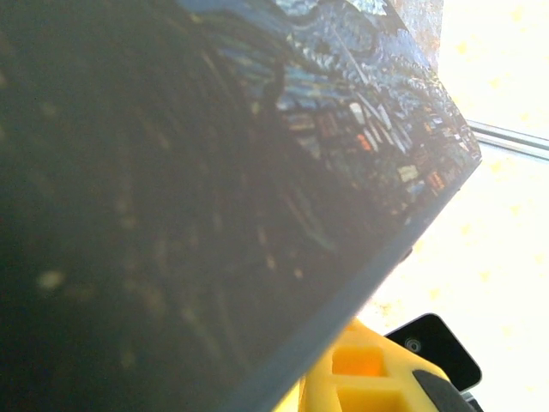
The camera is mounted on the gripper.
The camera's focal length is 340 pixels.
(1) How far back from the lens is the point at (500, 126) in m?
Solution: 0.671
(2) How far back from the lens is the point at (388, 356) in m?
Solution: 0.067
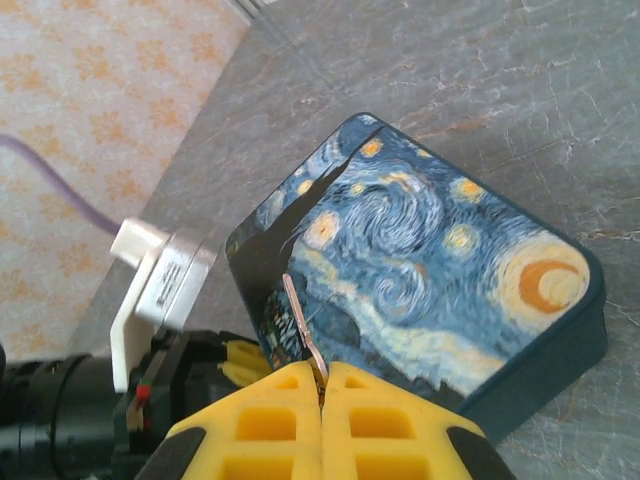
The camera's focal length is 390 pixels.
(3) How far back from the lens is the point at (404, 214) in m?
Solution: 0.191
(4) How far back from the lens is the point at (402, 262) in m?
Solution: 0.178
